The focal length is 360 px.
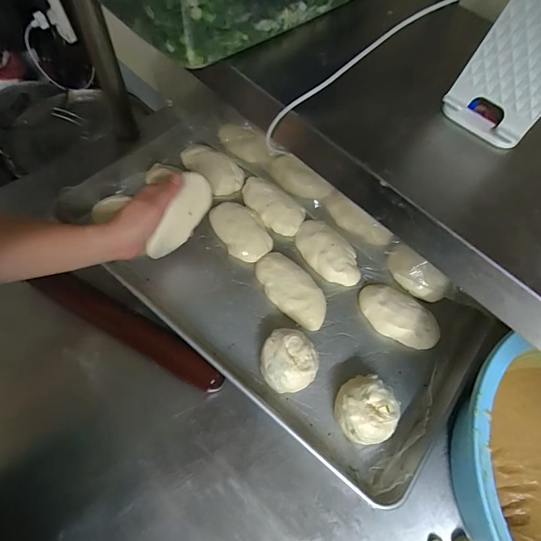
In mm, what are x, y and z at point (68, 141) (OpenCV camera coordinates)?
(-698, -446, 1232)

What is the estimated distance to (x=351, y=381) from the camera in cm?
45.2

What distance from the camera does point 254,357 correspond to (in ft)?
1.606

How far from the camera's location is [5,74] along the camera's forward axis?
5.148ft

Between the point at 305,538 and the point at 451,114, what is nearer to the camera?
the point at 451,114

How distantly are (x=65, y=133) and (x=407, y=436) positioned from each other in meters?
1.352

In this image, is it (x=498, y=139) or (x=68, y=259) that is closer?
(x=498, y=139)

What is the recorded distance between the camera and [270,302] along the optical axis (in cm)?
52.5

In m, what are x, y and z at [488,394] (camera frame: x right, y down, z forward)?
(0.223, 0.126, 0.363)

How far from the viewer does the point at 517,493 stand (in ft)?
1.410

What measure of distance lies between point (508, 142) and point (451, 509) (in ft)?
1.361

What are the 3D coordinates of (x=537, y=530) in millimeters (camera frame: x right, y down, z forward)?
(308, 300, 411)

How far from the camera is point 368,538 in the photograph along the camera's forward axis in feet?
1.345

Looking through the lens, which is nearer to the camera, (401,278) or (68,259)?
(68,259)

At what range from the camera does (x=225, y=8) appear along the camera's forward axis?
0.278 metres

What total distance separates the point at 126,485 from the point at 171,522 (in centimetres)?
6.6

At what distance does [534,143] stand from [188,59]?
1.079 feet

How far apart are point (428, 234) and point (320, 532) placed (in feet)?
1.178

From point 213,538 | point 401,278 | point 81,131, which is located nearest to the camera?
point 213,538

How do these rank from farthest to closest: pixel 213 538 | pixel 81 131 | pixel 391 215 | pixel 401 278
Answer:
pixel 81 131
pixel 401 278
pixel 213 538
pixel 391 215

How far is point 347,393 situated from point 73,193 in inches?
19.09

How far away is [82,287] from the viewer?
48.0 cm

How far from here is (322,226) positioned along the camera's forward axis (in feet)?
1.874
